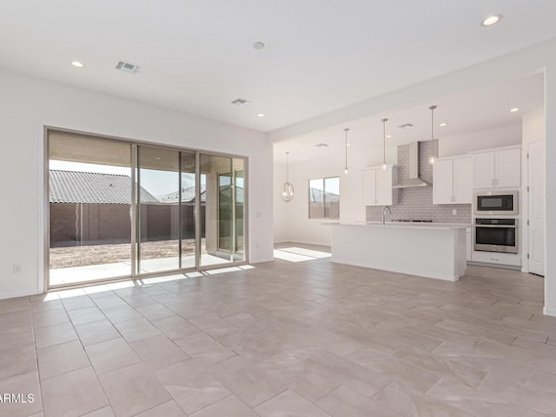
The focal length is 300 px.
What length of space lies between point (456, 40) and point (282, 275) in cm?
410

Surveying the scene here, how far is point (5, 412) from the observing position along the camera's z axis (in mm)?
1702

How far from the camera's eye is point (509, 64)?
347 cm

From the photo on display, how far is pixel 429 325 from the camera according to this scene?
297 centimetres

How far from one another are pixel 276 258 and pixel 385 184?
3500 millimetres

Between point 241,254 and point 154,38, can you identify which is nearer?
point 154,38

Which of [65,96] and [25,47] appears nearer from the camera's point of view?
[25,47]

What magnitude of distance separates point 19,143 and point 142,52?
217 cm

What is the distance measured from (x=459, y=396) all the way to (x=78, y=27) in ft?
14.5

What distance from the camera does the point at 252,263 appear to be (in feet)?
21.6

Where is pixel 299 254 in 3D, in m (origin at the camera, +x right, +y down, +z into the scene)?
(0.58, 1.23, 7.99)

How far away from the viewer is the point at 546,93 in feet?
10.8

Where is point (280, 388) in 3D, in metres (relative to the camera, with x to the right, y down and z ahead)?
(0.02, 1.16, 1.92)

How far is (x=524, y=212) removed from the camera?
5.68 metres

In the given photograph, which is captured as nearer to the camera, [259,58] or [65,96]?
[259,58]

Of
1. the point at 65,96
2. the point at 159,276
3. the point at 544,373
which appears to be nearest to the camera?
the point at 544,373

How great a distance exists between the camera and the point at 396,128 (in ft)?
20.9

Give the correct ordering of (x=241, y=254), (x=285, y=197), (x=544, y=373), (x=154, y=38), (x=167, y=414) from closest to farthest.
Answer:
(x=167, y=414)
(x=544, y=373)
(x=154, y=38)
(x=241, y=254)
(x=285, y=197)

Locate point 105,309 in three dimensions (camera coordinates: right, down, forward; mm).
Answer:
(-2026, 1180, 3489)

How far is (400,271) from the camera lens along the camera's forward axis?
5535 millimetres

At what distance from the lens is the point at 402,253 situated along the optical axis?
18.2 ft

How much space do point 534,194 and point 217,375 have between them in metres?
6.25

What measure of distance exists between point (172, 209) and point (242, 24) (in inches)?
138
